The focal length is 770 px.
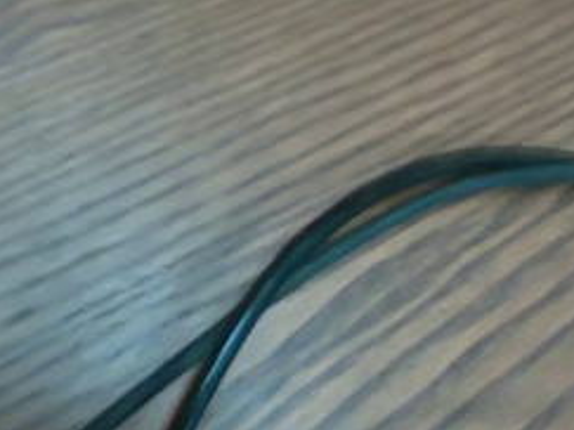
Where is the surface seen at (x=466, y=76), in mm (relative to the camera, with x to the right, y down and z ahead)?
(44, -34, 198)

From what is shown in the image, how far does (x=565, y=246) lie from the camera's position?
190 mm

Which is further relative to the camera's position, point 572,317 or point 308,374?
point 572,317

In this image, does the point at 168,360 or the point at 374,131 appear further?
the point at 374,131

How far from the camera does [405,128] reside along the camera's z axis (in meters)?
0.19

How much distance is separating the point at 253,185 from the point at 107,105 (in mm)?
38

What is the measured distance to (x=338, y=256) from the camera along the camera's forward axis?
0.17 metres

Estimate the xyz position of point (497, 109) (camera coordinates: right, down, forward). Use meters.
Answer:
(0.052, -0.026, 0.197)

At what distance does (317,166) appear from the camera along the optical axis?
18.0 centimetres

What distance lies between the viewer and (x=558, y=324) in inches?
7.23

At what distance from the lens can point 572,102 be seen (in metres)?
0.20

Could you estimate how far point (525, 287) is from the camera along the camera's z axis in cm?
18.4

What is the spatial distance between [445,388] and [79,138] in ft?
0.32

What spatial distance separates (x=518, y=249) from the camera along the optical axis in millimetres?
187

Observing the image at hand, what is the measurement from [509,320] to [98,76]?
0.11 m

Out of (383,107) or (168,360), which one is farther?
(383,107)

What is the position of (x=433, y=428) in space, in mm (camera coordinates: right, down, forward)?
(31, 46, 168)

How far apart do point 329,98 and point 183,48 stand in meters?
0.04

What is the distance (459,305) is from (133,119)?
0.09 m

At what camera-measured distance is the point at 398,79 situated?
7.58 inches
